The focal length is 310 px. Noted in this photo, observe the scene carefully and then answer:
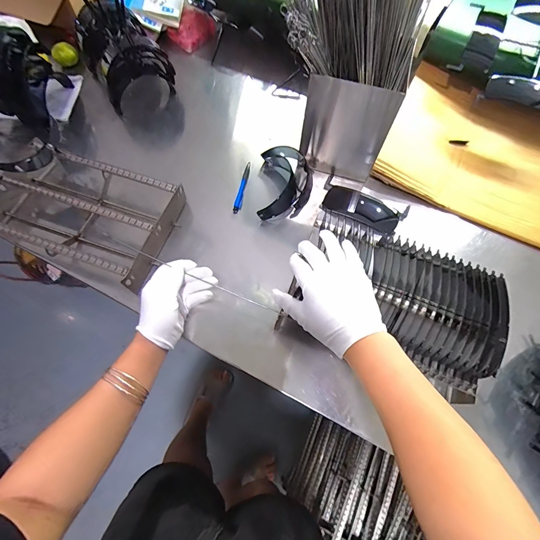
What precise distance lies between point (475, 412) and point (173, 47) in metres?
1.062

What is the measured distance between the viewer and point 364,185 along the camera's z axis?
2.170 feet

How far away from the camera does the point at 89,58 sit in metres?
0.710

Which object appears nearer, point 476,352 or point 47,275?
point 476,352

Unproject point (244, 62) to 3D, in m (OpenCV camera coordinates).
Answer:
(-0.069, -0.556, 0.831)

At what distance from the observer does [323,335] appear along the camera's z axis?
0.384 metres

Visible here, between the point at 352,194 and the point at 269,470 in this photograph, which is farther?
the point at 269,470

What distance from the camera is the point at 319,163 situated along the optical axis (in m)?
0.650

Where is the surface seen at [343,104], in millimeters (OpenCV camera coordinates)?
(130, -292, 546)

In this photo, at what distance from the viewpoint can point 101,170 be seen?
0.558 m

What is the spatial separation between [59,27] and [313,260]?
930 millimetres

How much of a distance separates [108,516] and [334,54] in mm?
898

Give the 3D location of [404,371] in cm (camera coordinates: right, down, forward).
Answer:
(13.6, 10.2, 31.2)

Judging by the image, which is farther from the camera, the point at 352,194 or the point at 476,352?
the point at 352,194

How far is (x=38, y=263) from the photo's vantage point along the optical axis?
1301 millimetres

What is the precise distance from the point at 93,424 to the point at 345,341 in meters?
0.320

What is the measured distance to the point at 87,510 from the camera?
52.7cm

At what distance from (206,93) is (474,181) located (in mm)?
663

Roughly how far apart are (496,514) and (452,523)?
3.4 cm

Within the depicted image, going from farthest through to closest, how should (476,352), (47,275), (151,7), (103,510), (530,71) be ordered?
1. (47,275)
2. (151,7)
3. (530,71)
4. (103,510)
5. (476,352)

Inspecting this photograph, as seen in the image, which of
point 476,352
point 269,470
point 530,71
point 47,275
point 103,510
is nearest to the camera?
point 476,352

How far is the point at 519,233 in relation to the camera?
2.044ft

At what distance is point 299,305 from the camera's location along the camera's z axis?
1.380 feet
